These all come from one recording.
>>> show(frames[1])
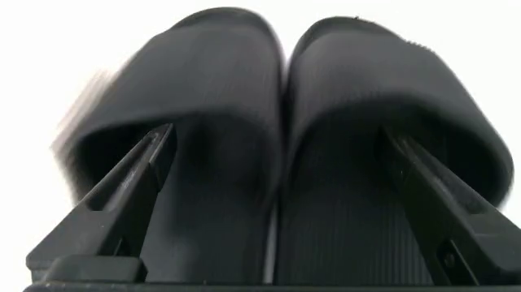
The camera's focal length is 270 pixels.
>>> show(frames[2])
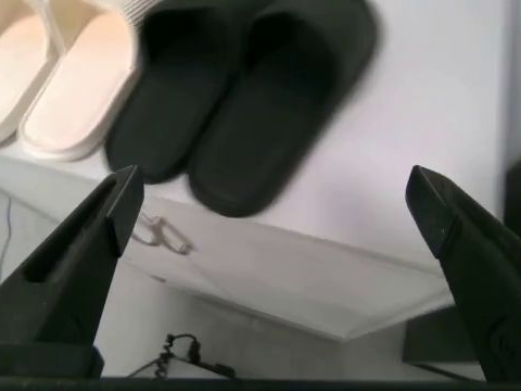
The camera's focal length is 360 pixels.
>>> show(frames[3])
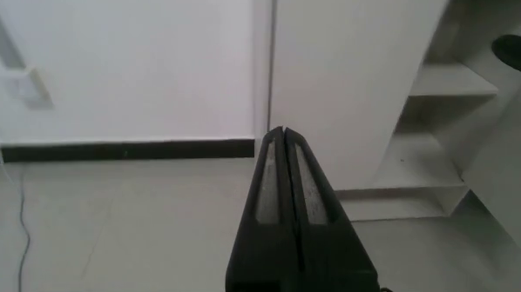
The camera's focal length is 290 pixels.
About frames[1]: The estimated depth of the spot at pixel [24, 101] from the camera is 231 mm.
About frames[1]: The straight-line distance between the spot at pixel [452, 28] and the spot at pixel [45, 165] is 344 mm.
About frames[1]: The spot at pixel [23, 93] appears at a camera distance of 231 mm.
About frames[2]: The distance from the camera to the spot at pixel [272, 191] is 319 mm.
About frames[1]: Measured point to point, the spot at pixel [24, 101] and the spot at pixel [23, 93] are 7 mm apart.
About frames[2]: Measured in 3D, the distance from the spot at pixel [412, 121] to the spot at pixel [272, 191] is 148 mm.
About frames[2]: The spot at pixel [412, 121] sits 334 mm from the camera.
